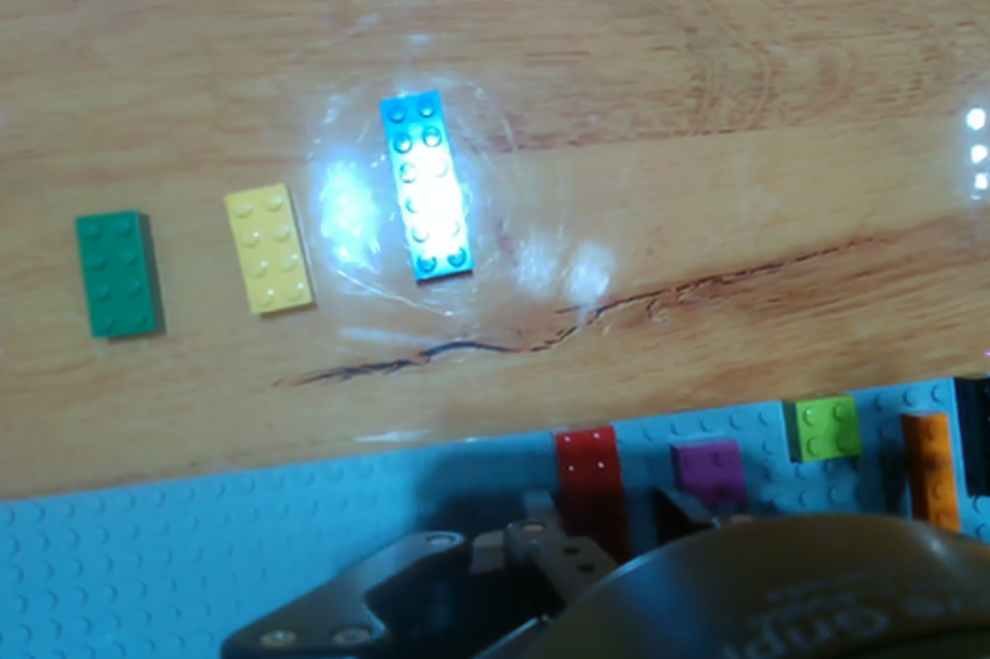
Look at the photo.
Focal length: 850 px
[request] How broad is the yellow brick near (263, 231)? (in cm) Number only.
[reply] 1.6
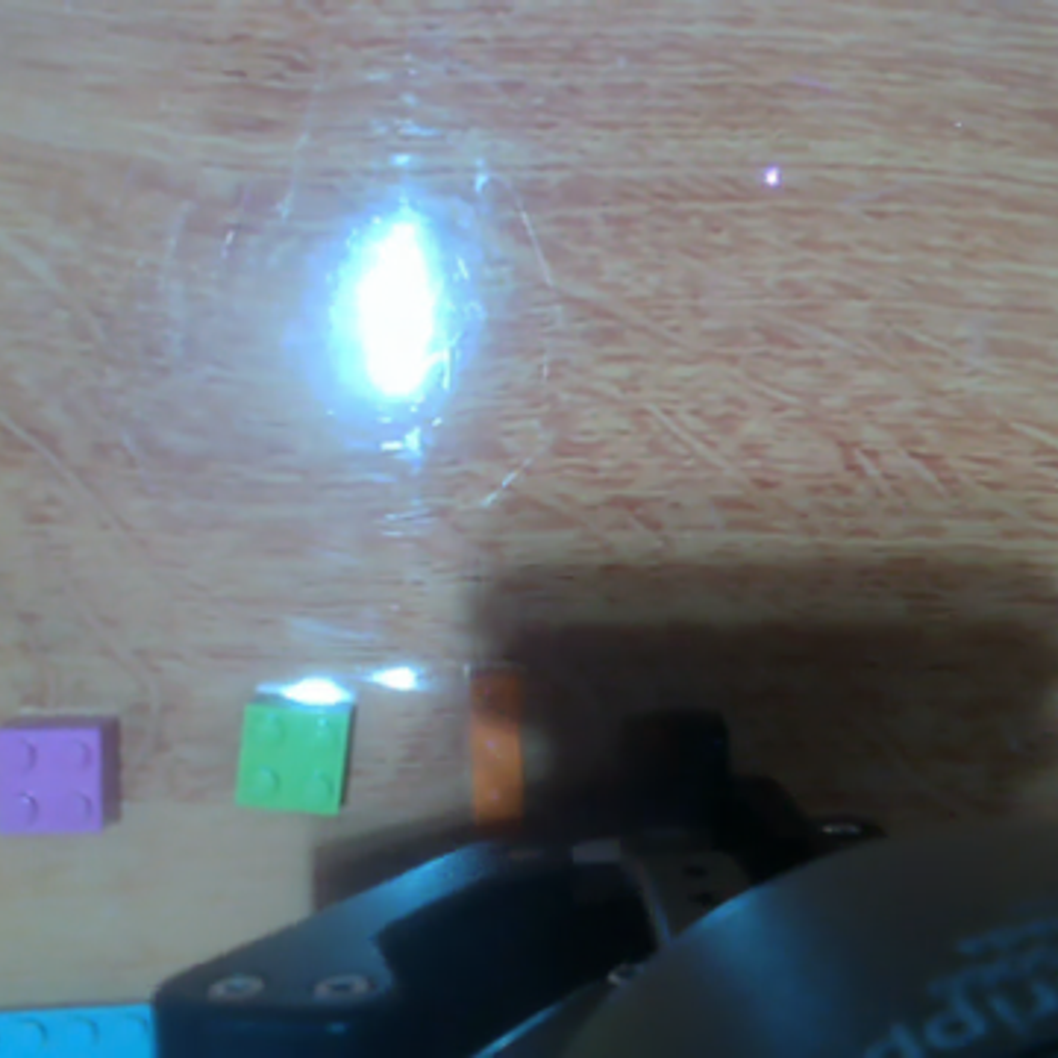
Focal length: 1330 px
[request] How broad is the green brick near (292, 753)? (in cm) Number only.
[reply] 1.6
